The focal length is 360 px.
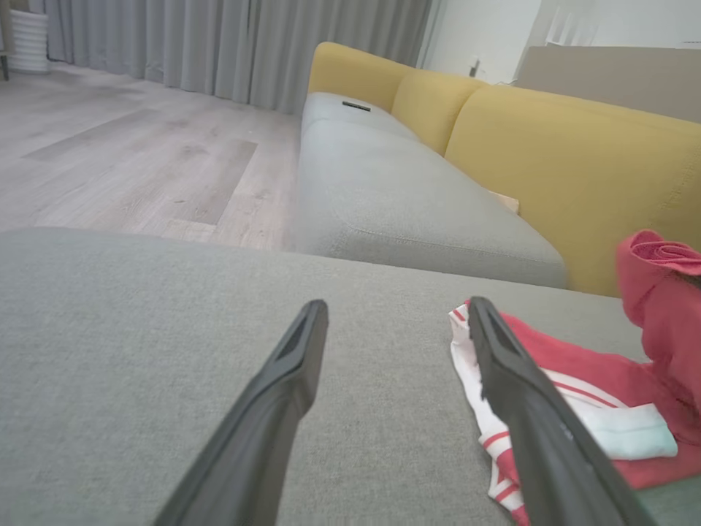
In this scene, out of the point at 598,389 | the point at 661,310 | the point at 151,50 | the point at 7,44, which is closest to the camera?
the point at 661,310

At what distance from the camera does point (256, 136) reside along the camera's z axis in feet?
8.088

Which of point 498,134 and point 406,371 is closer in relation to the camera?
point 406,371

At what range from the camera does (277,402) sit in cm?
7.3

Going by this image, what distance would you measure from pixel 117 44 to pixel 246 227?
2990 mm

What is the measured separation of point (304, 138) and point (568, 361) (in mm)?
1441

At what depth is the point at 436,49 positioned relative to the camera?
9.599 ft

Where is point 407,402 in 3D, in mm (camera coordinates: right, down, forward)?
(40, 99, 245)

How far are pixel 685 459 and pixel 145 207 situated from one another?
1.409m

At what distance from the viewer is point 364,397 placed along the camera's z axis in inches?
9.56

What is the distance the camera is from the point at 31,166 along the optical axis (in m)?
1.333

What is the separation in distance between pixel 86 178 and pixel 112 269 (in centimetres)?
127.0

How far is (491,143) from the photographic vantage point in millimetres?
1248

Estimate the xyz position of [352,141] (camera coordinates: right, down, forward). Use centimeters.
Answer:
(0.8, -37.3, 111.8)

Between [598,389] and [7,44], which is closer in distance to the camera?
[598,389]

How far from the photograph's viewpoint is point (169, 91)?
3129 mm

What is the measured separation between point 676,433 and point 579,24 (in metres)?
2.035

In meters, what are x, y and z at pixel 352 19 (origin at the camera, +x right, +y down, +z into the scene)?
(0.021, -2.180, 3.255)

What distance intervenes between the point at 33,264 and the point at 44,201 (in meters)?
1.053

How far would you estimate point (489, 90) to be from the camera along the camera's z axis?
1.418m

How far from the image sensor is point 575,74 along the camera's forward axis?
130.6 centimetres

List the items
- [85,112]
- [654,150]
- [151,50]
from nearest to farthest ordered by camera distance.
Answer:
[654,150] → [85,112] → [151,50]

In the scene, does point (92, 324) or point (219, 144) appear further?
point (219, 144)
